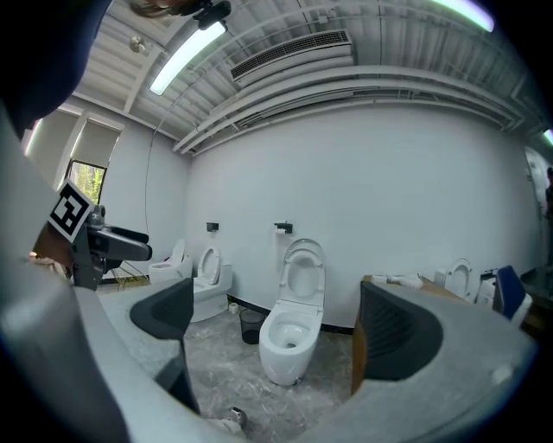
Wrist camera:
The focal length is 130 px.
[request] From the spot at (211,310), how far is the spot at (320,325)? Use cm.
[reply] 120.6 cm or so.
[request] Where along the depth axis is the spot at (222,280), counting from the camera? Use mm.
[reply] 1363 mm, roughly.
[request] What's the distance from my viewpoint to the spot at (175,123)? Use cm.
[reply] The camera is 178.0 cm from the spot at (175,123).
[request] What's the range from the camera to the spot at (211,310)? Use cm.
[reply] Close to 124.7 cm.
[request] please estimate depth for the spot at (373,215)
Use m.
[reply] The spot at (373,215) sits about 1.029 m away.
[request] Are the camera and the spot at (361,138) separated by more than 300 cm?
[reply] No
